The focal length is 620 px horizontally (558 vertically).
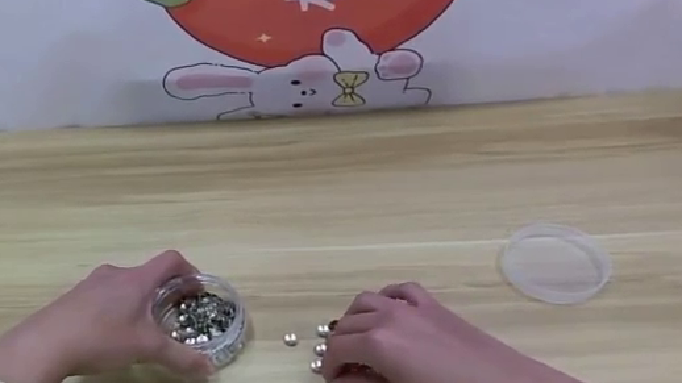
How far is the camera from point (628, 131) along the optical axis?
0.605 metres

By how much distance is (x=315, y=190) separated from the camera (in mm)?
557

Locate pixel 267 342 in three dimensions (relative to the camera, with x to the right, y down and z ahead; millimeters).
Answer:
(-53, 121, 440)

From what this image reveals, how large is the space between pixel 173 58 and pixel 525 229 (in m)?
0.332

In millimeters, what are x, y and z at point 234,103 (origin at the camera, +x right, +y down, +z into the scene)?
(-102, -94, 589)

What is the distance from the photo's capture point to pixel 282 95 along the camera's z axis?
58.6 cm

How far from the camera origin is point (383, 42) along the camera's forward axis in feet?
1.799

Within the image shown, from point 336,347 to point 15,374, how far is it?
0.185m

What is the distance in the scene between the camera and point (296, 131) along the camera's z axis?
0.614m

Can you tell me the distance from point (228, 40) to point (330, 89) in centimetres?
11.0

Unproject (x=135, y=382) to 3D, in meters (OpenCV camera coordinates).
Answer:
(-0.144, 0.151, 0.415)

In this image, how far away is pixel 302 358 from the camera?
0.434 meters

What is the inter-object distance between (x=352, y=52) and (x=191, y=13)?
5.61 inches

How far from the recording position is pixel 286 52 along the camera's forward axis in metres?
0.544

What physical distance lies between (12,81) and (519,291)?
1.594 feet

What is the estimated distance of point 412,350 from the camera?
34.2 centimetres

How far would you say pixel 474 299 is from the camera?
0.476 meters
